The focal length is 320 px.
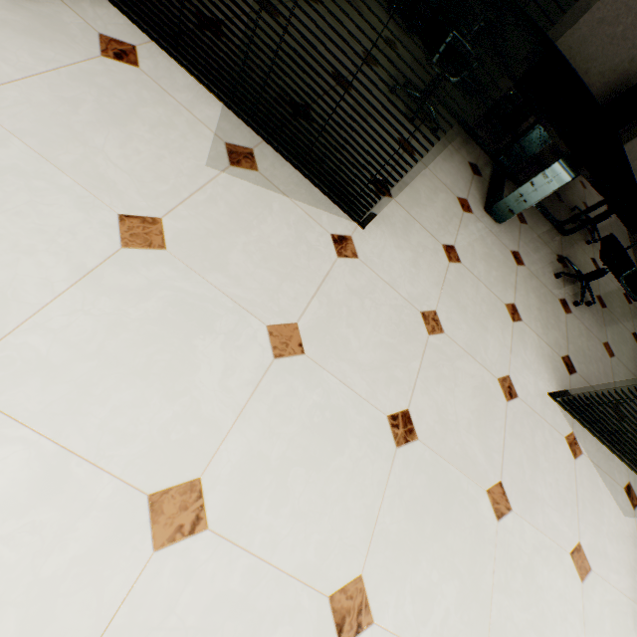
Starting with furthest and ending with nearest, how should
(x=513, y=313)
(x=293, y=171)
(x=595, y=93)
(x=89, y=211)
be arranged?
(x=595, y=93) → (x=513, y=313) → (x=293, y=171) → (x=89, y=211)

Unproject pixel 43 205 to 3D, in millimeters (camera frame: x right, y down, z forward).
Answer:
(-1008, -414, 1167)

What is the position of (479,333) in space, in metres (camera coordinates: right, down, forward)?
(1.15, 0.11, 2.27)

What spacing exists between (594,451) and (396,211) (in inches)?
94.8

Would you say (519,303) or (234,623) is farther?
(519,303)

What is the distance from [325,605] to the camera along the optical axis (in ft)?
3.77

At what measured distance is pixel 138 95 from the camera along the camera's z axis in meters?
1.56

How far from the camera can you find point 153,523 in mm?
994

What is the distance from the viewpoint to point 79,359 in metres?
1.05

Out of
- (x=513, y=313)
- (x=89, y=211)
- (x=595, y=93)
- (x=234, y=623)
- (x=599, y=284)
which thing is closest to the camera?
(x=234, y=623)

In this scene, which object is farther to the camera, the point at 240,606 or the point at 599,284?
the point at 599,284

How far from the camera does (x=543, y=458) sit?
2117 millimetres

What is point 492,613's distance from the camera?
1.48 meters

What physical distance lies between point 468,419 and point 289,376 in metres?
1.18

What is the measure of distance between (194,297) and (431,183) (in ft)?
7.62

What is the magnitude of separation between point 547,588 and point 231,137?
2994mm

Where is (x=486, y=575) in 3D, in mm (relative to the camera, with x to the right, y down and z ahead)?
(813, 1247, 1544)

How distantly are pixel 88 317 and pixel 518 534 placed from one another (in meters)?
2.33

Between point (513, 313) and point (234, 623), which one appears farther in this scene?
point (513, 313)

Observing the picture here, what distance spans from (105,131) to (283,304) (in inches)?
42.5

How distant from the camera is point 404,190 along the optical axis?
2482 mm

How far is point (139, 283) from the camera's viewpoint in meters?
1.24

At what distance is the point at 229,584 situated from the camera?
1.03 meters
